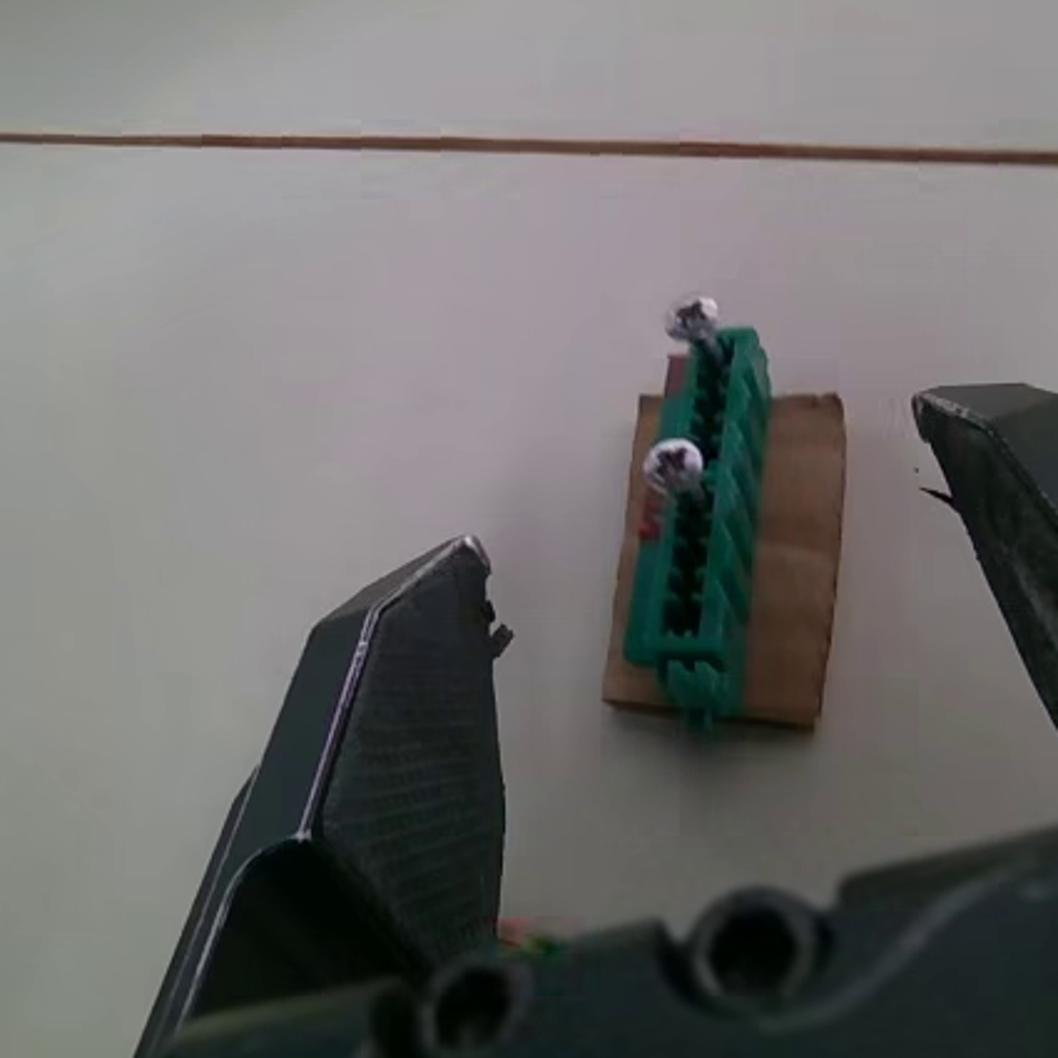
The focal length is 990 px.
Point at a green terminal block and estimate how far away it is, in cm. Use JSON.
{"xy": [695, 529], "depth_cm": 11.5}
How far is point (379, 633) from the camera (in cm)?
8.1
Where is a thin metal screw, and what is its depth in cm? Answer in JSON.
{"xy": [675, 464], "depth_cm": 11.3}
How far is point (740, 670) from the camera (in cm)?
11.5
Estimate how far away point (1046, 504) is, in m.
0.07
